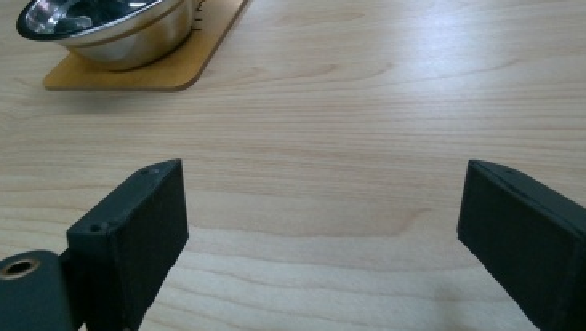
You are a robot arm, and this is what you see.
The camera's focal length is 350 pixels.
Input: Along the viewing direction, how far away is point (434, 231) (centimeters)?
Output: 13.5 cm
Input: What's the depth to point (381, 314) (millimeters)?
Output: 121 mm
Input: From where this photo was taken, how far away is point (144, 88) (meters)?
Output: 0.235 m
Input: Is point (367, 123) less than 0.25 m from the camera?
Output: yes
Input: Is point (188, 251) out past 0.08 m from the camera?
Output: yes
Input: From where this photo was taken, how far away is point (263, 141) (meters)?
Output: 0.184 m
